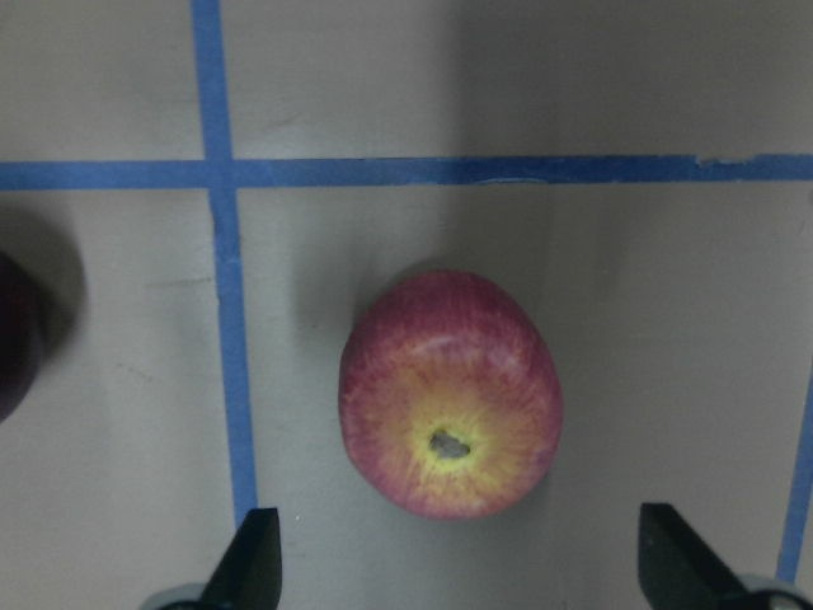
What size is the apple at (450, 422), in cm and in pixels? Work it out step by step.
True span ≈ 8.1 cm
Endpoints: (450, 271), (450, 517)
Apparent span = 517 − 271 = 246 px
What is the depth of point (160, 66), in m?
0.197
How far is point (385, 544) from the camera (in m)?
0.248
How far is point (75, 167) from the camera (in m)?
0.204
